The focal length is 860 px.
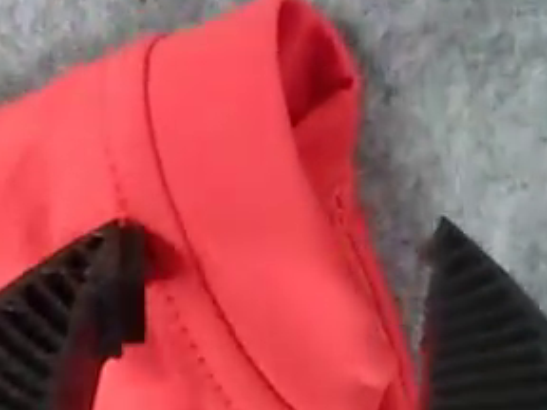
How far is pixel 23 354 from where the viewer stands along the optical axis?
10.2 cm

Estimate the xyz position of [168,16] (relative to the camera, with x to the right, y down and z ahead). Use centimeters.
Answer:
(-1.8, -3.3, 14.6)

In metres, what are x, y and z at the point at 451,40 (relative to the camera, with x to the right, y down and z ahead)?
(0.030, -0.028, 0.148)

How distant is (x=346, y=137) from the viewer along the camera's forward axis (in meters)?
0.151

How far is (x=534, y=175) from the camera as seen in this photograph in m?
0.156

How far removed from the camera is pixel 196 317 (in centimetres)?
14.3

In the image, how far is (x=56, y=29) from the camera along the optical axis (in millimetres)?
147

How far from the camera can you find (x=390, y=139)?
0.154 m

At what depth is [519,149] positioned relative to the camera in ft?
0.507

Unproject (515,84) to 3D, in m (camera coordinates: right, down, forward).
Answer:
(0.041, -0.021, 0.151)

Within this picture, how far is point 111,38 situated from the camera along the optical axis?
148 millimetres

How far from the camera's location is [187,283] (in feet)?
0.462
